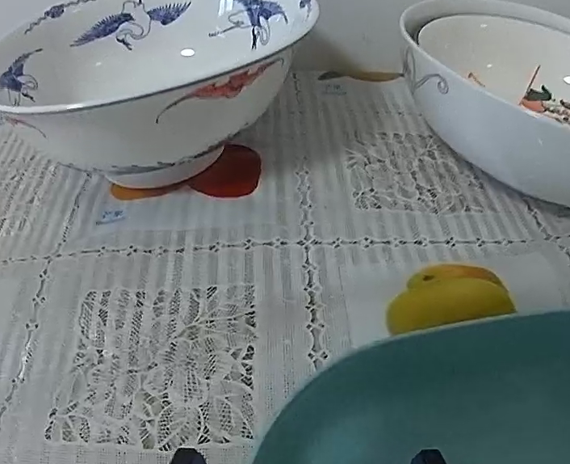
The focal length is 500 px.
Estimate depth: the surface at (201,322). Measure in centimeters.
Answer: 19.5cm.
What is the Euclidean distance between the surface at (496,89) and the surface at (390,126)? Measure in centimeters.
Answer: 8.7cm.
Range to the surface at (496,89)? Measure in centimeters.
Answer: 31.2cm.
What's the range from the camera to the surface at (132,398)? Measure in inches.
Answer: 6.7in.
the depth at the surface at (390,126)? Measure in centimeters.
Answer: 30.1cm.
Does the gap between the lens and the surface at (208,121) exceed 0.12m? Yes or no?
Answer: Yes.
